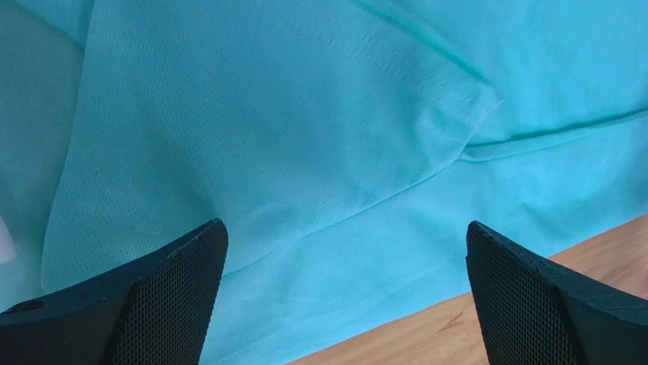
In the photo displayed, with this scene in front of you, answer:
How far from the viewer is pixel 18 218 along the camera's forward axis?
14.5 centimetres

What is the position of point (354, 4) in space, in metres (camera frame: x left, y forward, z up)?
(-0.013, 0.166, 0.072)

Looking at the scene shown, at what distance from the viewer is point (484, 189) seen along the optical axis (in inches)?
10.06

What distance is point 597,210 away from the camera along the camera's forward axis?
340 millimetres

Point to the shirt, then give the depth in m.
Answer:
[316,115], 0.180 m

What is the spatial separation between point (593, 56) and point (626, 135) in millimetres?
100

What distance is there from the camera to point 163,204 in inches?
6.51

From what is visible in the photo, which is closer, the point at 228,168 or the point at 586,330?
the point at 586,330

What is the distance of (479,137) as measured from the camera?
0.23 meters

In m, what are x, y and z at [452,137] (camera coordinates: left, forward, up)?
(-0.068, 0.216, 0.024)

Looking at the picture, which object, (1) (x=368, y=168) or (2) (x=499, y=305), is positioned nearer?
(2) (x=499, y=305)

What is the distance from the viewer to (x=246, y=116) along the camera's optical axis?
16.6 centimetres

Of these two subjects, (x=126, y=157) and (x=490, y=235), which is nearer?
(x=490, y=235)

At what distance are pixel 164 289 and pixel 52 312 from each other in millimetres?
30

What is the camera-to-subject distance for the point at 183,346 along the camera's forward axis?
113 mm

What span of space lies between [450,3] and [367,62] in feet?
0.16

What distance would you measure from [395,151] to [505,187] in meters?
0.10

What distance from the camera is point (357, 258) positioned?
230mm
